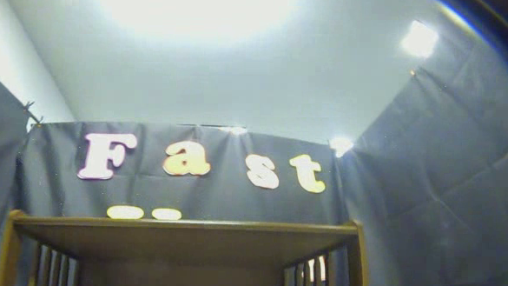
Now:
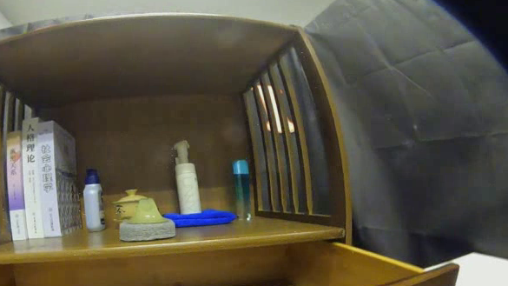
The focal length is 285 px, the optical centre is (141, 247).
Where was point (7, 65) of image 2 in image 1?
[56, 237]
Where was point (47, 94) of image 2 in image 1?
[93, 253]
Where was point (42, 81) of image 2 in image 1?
[91, 248]
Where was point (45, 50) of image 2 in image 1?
[96, 234]
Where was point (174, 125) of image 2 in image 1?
out of view
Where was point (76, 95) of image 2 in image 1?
[123, 258]
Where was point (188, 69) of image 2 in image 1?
[235, 254]
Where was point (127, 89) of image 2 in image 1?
[172, 259]
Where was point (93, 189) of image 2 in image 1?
out of view
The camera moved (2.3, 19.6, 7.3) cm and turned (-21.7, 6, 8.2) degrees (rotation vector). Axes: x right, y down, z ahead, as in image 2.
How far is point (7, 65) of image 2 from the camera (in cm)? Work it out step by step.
Match in image 1: (56, 237)
Lens distortion: too large to triangulate
Estimated depth ≈ 35.9 cm
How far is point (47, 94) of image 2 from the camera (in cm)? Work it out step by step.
Match in image 1: (93, 253)
Lens distortion: too large to triangulate
Estimated depth ≈ 53.1 cm
